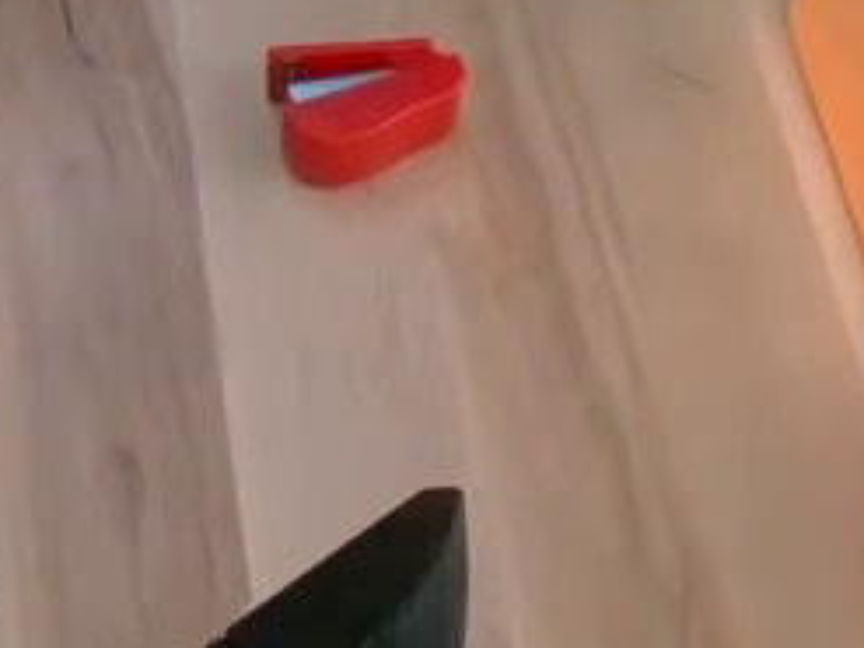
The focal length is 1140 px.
The small red stapler remover is roughly thirty-five millimetres across.
